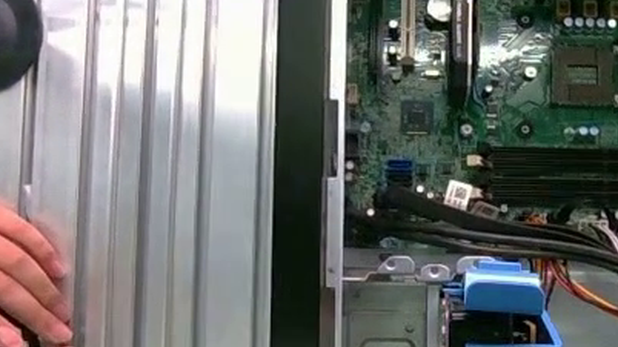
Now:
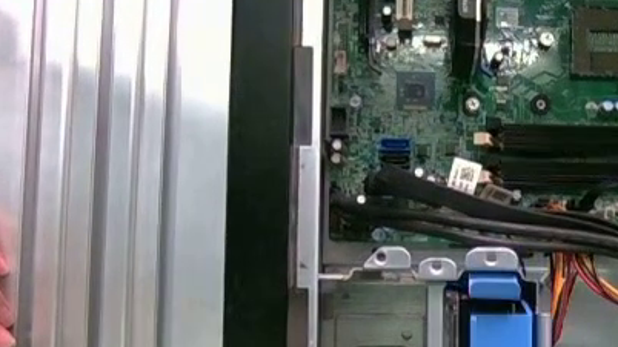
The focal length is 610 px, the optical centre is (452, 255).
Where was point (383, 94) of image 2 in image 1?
[389, 121]
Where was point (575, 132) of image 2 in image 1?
[555, 154]
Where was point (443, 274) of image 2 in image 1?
[439, 277]
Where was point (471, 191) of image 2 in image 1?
[463, 206]
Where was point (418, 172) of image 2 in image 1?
[420, 189]
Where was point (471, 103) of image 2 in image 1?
[465, 128]
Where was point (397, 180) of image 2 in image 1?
[402, 198]
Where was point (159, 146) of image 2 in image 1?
[194, 165]
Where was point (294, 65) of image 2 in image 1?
[324, 115]
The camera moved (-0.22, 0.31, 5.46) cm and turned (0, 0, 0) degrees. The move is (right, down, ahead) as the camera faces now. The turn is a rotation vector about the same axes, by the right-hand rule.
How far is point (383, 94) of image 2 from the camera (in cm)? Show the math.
Match in image 1: (389, 121)
Lens distortion: small
Without the rotation = (389, 121) rotated by (0, 0, 0) degrees = (389, 121)
Shift in y = 121 - 94 = 27 px
Pixels from centre = 121 - 255 = -134 px
Depth = (focal length * move down - pixels from centre * move ahead) / shift = (610 * 0.31 - (-134) * 5.46) / 27 = (189.1 - (-731.64)) / 27 = 920.74 / 27 = 34.1 cm
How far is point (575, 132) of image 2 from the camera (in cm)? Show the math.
Match in image 1: (555, 154)
Lens distortion: small
Without the rotation = (555, 154) rotated by (0, 0, 0) degrees = (555, 154)
Shift in y = 154 - 132 = 22 px
Pixels from centre = 154 - 255 = -101 px
Depth = (focal length * move down - pixels from centre * move ahead) / shift = (610 * 0.31 - (-101) * 5.46) / 22 = (189.1 - (-551.46)) / 22 = 740.56 / 22 = 33.7 cm
